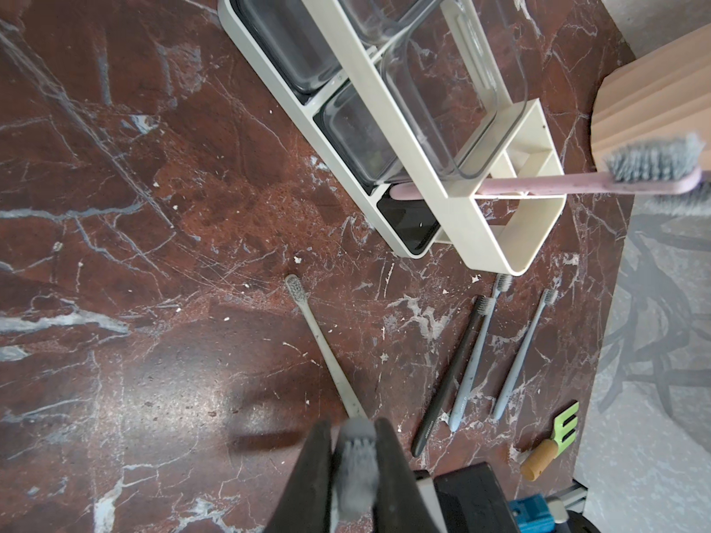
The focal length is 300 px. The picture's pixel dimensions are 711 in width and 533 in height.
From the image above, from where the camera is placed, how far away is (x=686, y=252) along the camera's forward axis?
1.820 ft

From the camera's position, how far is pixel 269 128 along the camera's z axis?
0.690 ft

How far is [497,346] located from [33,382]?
42.7 cm

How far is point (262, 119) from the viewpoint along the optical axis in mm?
208

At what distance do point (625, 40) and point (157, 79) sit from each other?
67.2 centimetres

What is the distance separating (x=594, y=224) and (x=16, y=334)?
0.670 m

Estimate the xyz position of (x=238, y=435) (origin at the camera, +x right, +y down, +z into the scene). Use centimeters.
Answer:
(-8.9, 11.9, 22.5)

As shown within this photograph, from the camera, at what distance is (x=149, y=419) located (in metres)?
0.193

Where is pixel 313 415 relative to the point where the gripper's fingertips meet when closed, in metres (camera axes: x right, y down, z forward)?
(-0.036, 0.070, 0.162)

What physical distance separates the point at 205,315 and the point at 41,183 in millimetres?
107

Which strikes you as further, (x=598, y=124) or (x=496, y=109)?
(x=598, y=124)

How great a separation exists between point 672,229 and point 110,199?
848 mm

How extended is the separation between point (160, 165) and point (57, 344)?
0.110 m

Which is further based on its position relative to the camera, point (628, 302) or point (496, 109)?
point (628, 302)

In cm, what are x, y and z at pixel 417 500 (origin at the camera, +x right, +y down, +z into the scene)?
(1.3, 4.7, 6.4)

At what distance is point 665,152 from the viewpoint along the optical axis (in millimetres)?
91

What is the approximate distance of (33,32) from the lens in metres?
0.146

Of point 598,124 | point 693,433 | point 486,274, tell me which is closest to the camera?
point 486,274

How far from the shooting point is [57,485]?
17.3cm

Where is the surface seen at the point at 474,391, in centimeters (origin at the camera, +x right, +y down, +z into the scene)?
(14.8, 14.5, 37.5)

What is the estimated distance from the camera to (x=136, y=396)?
0.188 m

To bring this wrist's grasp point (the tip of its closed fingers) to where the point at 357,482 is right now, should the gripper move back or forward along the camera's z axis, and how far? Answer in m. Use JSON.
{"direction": "back", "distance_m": 0.025}

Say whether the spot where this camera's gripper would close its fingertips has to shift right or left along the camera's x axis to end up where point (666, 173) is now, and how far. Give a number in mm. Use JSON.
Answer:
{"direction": "right", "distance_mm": 98}

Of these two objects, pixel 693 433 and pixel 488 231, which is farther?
pixel 693 433

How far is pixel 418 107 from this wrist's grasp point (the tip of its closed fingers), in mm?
137

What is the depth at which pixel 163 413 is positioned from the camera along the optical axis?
7.76 inches

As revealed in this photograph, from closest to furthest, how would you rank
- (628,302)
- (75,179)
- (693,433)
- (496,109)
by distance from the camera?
(75,179)
(496,109)
(693,433)
(628,302)
